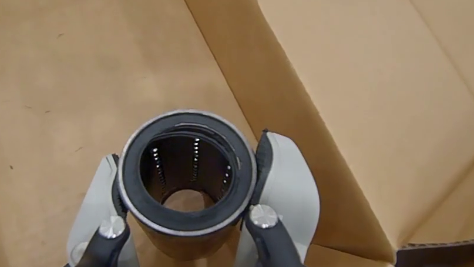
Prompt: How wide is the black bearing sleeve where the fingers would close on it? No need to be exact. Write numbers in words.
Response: five centimetres

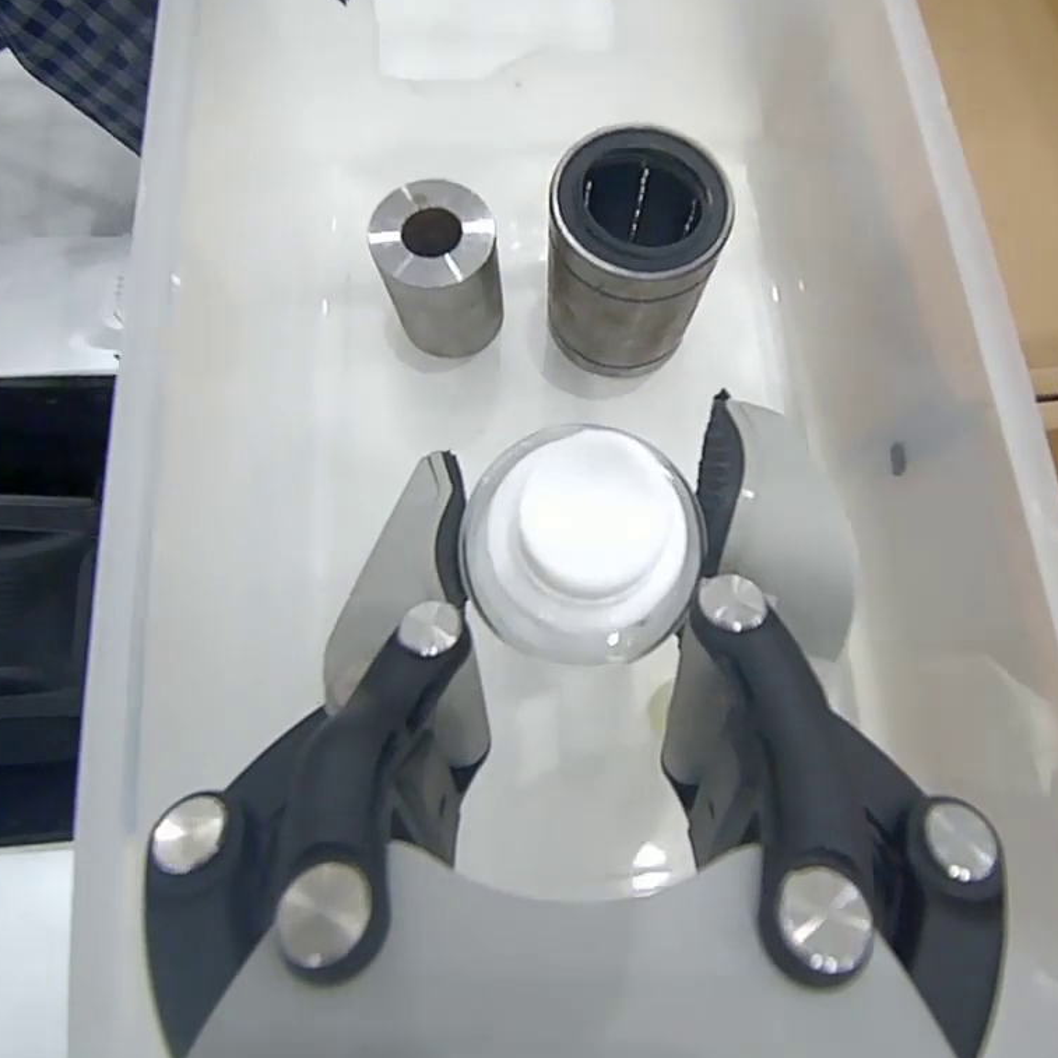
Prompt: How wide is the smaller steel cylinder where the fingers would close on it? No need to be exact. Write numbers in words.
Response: four centimetres

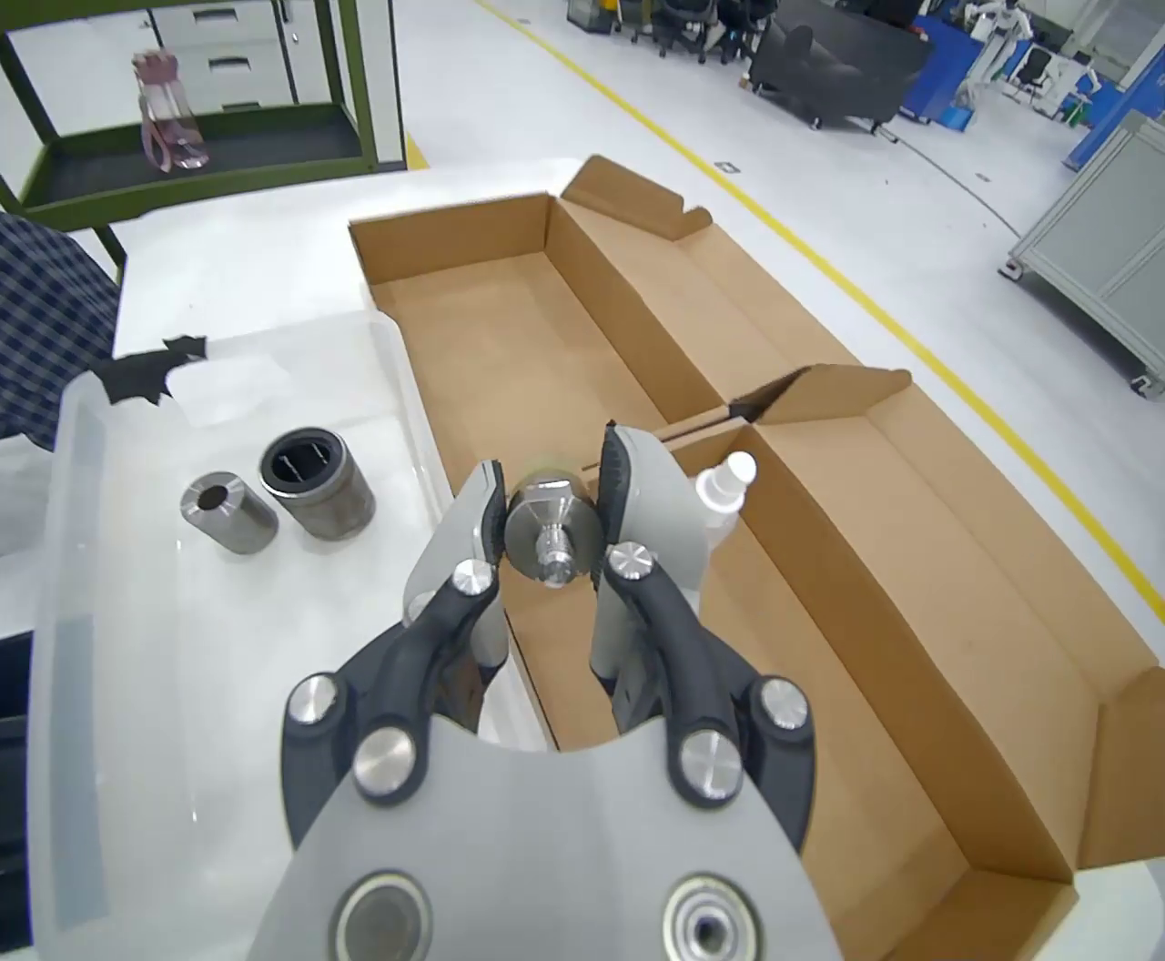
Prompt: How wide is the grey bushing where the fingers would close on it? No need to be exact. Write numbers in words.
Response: four centimetres

